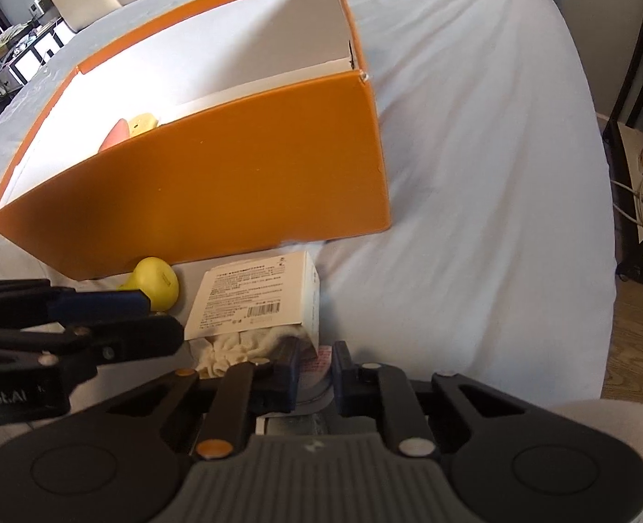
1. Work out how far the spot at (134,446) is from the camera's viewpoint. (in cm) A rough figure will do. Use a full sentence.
The camera is separated from the spot at (134,446) by 5 centimetres.
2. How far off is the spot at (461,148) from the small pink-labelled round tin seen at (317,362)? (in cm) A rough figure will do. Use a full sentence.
The spot at (461,148) lies at a distance from the small pink-labelled round tin seen at (317,362) of about 19 centimetres.
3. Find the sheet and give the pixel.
(460,163)
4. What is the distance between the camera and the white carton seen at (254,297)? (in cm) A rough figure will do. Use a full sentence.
The white carton seen at (254,297) is at a depth of 16 centimetres.
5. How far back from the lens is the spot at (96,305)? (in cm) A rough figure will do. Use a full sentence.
The spot at (96,305) has a depth from the camera of 14 centimetres.
